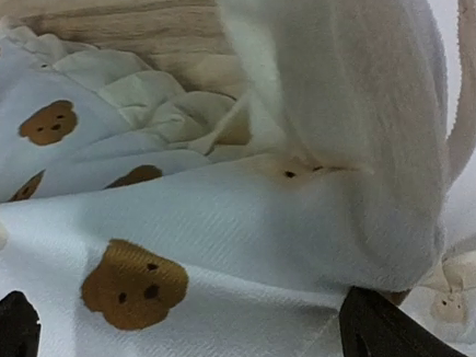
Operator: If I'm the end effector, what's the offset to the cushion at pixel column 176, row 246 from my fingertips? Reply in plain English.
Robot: About 5mm to the left, 5mm up and 23mm forward.
